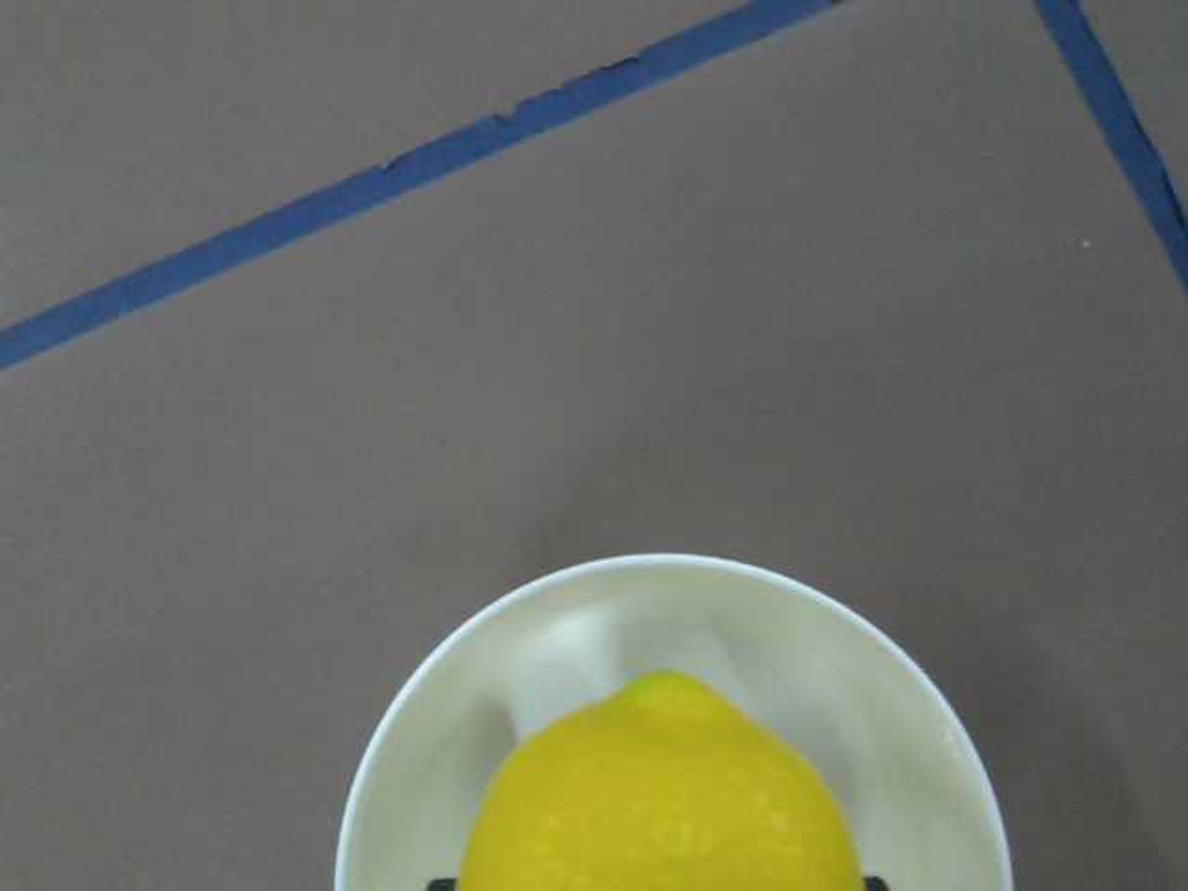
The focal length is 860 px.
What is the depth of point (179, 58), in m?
0.217
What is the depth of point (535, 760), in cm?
15.3
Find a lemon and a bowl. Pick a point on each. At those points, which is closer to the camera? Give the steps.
Lemon: pixel (659, 800), depth ≈ 13.7 cm
Bowl: pixel (429, 706), depth ≈ 17.7 cm
Depths: 13.7 < 17.7
Closer to the camera: lemon
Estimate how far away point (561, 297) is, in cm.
20.5
